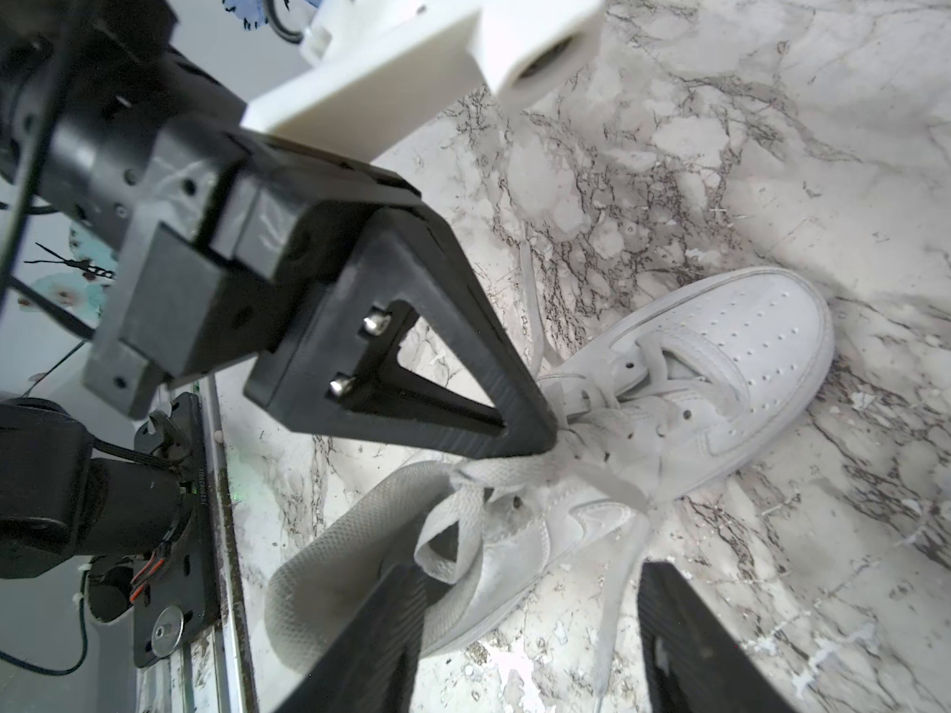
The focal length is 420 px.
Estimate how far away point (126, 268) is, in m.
0.089
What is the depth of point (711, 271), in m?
0.271
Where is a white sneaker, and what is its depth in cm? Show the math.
Position in the image: (676, 395)
Edges: (279, 656), (823, 300)
Apparent span = sqrt((823 - 279)**2 + (656 - 300)**2) = 650 px
True span ~ 26.7 cm
Depth = focal length * true span / apparent span = 420 * 26.7 / 650 = 17.3 cm
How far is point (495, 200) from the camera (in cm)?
36.0
